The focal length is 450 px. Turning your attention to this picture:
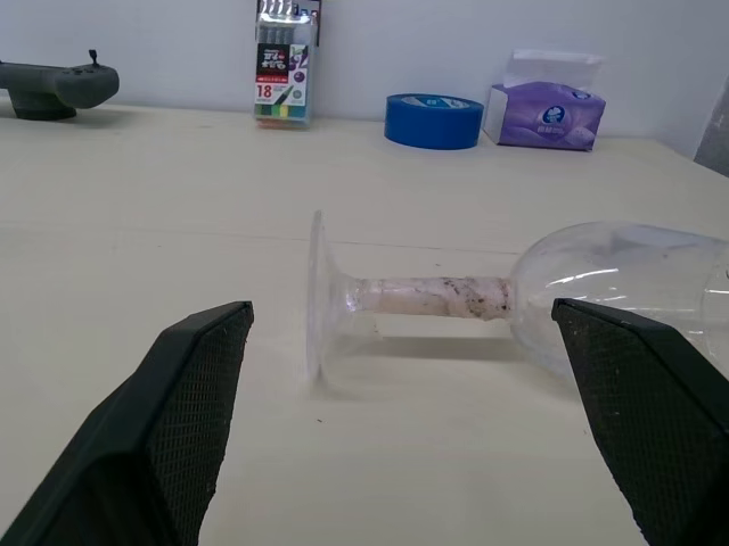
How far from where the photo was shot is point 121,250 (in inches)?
10.55

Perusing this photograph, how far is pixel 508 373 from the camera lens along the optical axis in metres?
0.187

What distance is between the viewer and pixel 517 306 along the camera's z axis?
196mm

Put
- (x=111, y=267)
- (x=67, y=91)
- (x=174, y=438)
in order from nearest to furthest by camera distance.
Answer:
(x=174, y=438)
(x=111, y=267)
(x=67, y=91)

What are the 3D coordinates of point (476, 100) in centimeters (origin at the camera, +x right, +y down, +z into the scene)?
(16.1, -23.6, 61.3)

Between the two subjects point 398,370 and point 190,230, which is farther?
point 190,230

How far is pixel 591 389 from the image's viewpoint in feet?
0.289

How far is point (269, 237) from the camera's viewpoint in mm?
295

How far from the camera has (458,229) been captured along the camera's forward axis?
1.066 feet

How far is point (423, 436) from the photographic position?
16.0cm

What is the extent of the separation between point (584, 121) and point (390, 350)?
0.471 meters

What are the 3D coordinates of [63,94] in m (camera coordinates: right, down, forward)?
(-0.319, -0.191, 0.478)

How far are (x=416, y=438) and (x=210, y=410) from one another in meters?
0.101

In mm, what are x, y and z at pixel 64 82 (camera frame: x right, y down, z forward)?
(-315, -203, 474)

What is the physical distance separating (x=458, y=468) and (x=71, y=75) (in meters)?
0.551

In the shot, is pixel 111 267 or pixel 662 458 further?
pixel 111 267

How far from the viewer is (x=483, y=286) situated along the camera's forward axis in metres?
0.196

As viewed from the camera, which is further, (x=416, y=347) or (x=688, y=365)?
(x=416, y=347)

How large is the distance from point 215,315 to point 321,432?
8.8cm

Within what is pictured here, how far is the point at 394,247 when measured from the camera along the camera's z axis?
29.2 centimetres

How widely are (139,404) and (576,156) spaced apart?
57.5 cm

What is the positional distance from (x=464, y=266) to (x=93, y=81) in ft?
1.520

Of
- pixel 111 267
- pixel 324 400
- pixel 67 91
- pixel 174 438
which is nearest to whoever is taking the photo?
pixel 174 438
